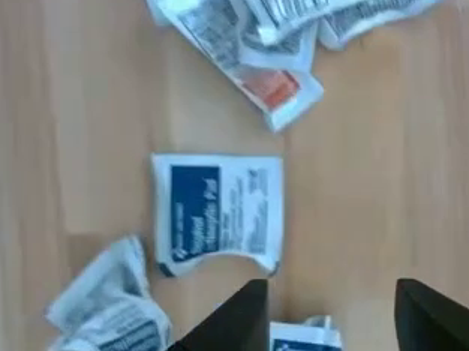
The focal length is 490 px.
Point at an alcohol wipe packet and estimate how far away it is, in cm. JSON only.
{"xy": [111, 321], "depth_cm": 18.4}
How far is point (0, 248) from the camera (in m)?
0.187
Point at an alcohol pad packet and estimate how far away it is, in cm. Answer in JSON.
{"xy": [218, 189], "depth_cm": 18.6}
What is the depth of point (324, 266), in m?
0.194
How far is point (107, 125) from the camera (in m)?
0.185
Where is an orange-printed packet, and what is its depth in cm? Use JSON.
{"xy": [204, 8], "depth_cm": 17.4}
